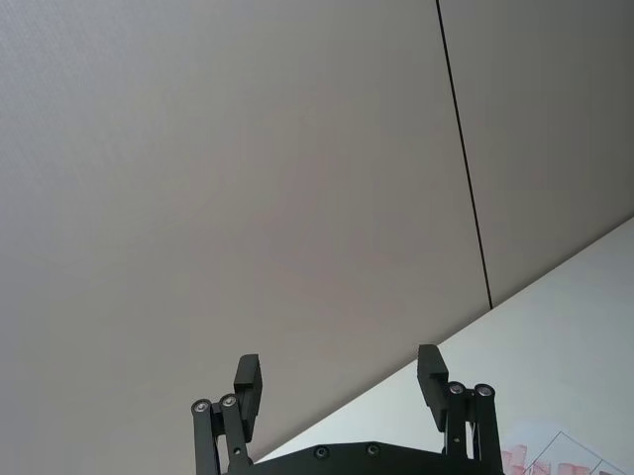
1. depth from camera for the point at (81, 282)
about 33.8 cm
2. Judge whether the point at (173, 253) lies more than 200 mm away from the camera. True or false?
true
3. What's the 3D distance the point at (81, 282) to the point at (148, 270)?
about 5.5 cm
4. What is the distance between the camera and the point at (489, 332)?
about 44.1 cm
